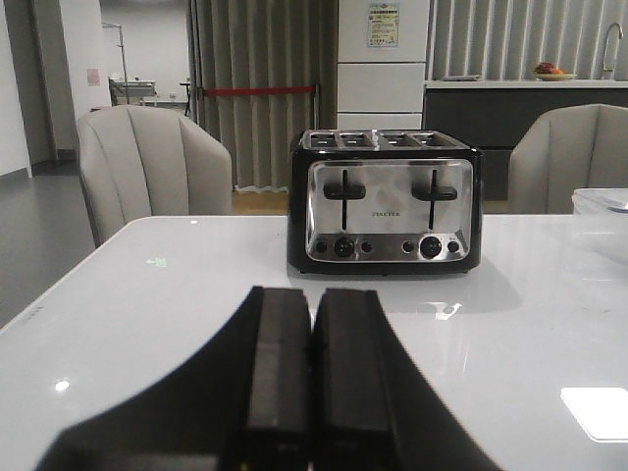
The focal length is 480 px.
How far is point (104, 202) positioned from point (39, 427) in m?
1.145

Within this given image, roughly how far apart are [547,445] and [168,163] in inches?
57.09

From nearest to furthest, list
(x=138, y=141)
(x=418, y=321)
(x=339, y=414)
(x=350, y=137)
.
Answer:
(x=339, y=414) < (x=418, y=321) < (x=350, y=137) < (x=138, y=141)

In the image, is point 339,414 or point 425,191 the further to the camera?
point 425,191

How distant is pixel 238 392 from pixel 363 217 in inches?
22.22

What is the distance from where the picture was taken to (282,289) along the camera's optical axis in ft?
0.385

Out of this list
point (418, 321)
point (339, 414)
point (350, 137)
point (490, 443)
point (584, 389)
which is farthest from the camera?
point (350, 137)

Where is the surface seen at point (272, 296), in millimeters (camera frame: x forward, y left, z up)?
(113, 10, -20)

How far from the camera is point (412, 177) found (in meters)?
0.619

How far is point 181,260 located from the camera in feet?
2.368

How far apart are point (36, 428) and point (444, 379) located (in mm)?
344

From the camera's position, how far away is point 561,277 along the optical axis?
0.662 meters

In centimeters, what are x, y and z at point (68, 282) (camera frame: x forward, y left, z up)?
(65.0, 33.0, -9.2)

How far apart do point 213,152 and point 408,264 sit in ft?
3.694

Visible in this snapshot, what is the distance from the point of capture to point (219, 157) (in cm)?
163.0

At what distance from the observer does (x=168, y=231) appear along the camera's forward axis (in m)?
0.858

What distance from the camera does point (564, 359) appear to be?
0.471m

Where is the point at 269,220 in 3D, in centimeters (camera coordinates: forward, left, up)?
(92.0, 8.7, -1.3)

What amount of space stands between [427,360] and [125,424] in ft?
1.448

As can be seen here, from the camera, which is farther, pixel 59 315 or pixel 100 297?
pixel 100 297

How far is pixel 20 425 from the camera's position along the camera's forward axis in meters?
0.386

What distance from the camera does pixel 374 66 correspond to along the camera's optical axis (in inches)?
130.37

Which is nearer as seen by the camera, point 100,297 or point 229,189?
point 100,297
